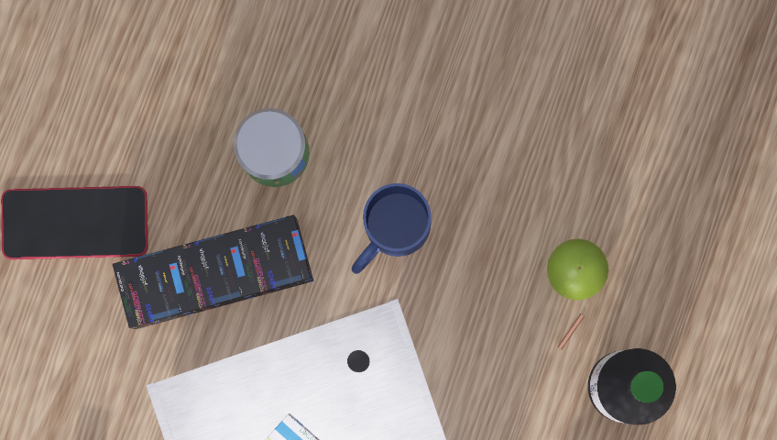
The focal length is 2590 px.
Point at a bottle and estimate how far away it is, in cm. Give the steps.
Pixel: (632, 386)
Endpoints: (631, 349), (631, 423)
Size in the image = 423 - 349 = 74 px
Physical size ≈ 7.3 cm
Depth = focal length · physical size / size in the image = 2590 · 7.3 / 74 = 255.5 cm
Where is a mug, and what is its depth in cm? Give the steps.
Pixel: (394, 223)
Endpoints: (364, 225), (426, 238)
Size in the image = √((426 - 364)² + (238 - 225)²) = 63 px
Physical size ≈ 6.8 cm
Depth = focal length · physical size / size in the image = 2590 · 6.8 / 63 = 279.6 cm
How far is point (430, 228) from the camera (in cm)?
273.0
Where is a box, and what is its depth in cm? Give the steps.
Pixel: (213, 272)
Endpoints: (121, 297), (304, 247)
Size in the image = √((304 - 121)² + (297 - 247)²) = 190 px
Physical size ≈ 19.8 cm
Depth = focal length · physical size / size in the image = 2590 · 19.8 / 190 = 269.9 cm
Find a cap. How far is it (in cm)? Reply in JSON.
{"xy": [358, 361], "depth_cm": 248.9}
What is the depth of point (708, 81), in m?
2.775
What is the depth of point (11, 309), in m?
2.770
